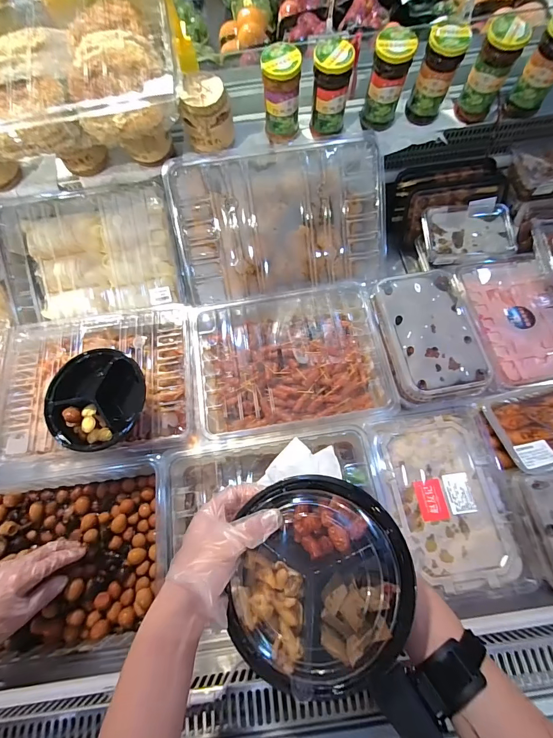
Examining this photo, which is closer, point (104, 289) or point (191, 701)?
point (191, 701)

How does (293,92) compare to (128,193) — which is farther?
(128,193)

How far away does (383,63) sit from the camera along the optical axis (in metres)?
0.585

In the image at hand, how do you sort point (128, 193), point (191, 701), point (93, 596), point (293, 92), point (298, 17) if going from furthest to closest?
point (298, 17) → point (128, 193) → point (293, 92) → point (93, 596) → point (191, 701)

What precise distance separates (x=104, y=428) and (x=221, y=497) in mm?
332

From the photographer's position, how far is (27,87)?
531 millimetres

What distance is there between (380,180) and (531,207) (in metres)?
0.324

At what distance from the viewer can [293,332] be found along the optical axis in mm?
691

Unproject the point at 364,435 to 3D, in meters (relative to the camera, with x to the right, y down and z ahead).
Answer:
(0.144, 0.110, 0.595)

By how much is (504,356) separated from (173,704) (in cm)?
67.5

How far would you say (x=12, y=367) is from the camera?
677mm

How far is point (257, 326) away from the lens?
2.289 feet

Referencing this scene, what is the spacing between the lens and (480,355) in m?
0.630

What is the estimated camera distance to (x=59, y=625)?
550 mm

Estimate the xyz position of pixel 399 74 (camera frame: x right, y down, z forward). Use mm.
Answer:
(204, -490, 601)

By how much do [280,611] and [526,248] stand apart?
0.783 meters

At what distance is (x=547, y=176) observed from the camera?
72.4 centimetres

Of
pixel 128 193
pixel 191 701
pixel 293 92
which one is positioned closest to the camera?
pixel 191 701

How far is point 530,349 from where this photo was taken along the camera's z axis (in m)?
0.653

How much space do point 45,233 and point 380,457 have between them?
0.768m

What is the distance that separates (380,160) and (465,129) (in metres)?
0.213

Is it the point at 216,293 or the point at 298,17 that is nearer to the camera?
the point at 216,293

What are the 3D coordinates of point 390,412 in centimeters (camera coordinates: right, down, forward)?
(19.3, 7.3, 61.2)
